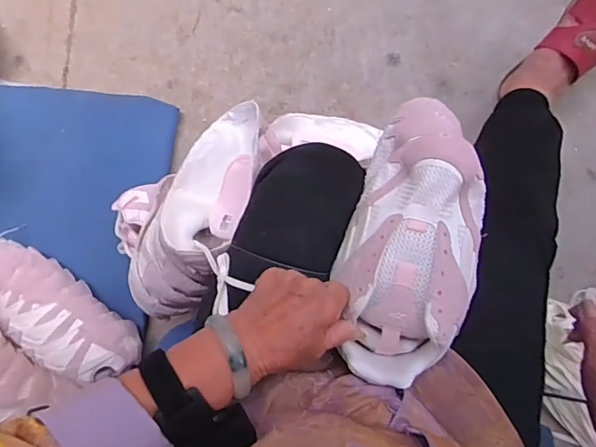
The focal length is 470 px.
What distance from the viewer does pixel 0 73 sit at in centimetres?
93.5

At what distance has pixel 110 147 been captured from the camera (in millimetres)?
943

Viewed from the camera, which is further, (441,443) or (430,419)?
(430,419)

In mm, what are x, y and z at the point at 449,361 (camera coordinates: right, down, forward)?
(138, 126, 436)

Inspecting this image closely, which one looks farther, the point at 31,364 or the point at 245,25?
the point at 245,25

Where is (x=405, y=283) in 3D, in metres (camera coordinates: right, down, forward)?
(0.091, 0.051, 0.404)

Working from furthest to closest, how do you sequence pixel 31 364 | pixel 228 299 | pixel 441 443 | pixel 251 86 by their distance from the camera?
1. pixel 251 86
2. pixel 31 364
3. pixel 228 299
4. pixel 441 443

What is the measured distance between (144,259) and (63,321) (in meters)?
0.254

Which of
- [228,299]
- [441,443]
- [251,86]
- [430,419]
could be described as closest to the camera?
[441,443]

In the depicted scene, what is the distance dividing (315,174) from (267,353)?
0.647 ft

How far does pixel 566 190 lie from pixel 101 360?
84.3 cm

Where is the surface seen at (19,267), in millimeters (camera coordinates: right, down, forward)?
(-489, 78, 807)

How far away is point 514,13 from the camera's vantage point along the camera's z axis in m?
0.825

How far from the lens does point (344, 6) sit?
2.815 feet

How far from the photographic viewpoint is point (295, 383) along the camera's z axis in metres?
0.410

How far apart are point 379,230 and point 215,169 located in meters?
0.302

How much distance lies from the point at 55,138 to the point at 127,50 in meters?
0.227

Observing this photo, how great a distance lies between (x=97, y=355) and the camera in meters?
0.757

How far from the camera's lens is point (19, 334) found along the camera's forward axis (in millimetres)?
779

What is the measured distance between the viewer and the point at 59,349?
760 mm

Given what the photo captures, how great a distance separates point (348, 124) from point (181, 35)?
0.370 m

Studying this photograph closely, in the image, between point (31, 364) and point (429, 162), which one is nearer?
point (429, 162)

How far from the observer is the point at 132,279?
0.671 m
